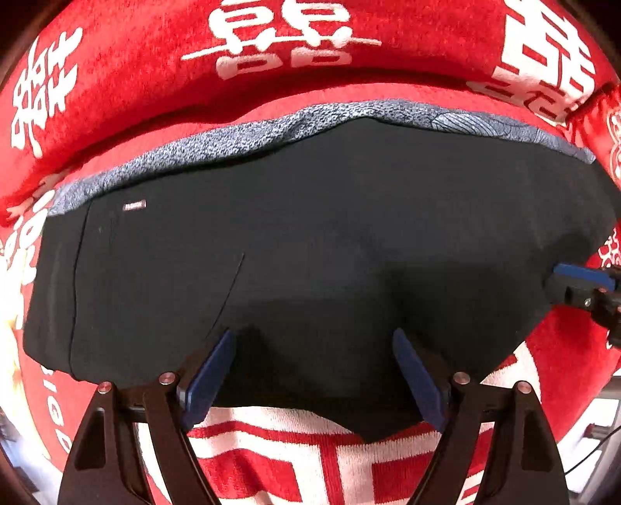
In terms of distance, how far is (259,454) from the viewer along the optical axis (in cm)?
12.3

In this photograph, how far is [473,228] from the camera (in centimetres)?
12.9

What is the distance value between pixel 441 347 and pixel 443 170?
0.12 meters

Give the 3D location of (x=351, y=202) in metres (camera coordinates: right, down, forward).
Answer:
(0.023, -0.037, 0.136)

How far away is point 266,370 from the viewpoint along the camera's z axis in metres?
0.11

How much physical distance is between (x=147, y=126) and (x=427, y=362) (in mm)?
355

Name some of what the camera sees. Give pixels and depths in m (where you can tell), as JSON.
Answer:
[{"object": "red blanket", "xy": [271, 39]}, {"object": "small red label", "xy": [134, 205], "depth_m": 0.141}]

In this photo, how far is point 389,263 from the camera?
0.12m

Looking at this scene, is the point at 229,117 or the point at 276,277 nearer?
the point at 276,277

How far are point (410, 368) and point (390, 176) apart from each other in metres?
0.11

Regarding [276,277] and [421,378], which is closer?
[421,378]

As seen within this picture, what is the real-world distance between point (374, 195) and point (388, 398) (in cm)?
11.4

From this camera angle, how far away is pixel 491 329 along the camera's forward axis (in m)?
0.11

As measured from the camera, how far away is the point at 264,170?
0.493 ft

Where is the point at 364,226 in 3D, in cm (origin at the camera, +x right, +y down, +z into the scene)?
(2.9, -2.1, 13.1)

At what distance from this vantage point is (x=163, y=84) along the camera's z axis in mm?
159

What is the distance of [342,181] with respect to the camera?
14.1cm
